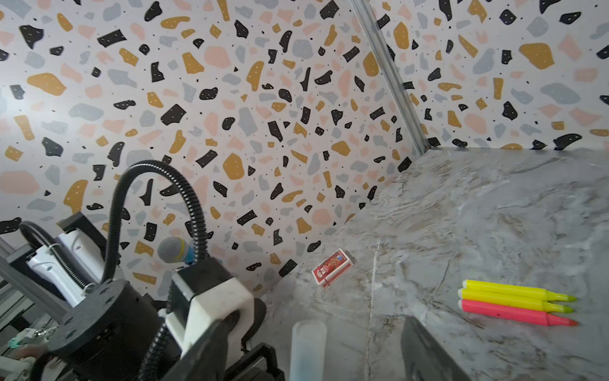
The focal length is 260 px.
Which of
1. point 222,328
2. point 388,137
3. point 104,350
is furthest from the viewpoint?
point 388,137

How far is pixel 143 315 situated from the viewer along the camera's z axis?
21.8 centimetres

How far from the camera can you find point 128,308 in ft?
0.685

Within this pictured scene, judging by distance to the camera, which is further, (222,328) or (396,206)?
(396,206)

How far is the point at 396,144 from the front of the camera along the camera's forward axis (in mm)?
847

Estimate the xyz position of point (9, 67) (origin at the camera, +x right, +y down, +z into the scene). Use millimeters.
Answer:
(-607, -240, 552)

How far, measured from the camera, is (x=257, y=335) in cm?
59.0

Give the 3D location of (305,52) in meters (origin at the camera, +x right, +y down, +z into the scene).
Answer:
(0.005, -0.366, 0.723)

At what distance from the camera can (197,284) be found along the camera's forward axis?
16.0 centimetres

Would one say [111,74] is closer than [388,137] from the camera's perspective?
Yes

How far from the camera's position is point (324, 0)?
0.713 m

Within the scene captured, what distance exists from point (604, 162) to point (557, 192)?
89mm

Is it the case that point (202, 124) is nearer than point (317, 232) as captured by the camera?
Yes

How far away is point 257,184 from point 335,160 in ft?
0.802

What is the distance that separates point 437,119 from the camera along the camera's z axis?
2.482 feet

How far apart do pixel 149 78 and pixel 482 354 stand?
31.66 inches

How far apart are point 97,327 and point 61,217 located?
22.98 inches

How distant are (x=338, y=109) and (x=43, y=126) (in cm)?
70.3

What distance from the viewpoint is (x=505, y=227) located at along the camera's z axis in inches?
17.16

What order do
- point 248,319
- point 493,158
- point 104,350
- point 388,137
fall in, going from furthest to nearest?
point 388,137
point 493,158
point 104,350
point 248,319

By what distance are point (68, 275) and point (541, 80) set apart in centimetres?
82.4

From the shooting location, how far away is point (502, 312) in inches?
12.94

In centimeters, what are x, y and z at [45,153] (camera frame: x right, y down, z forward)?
(-56.4, -7.8, 58.6)
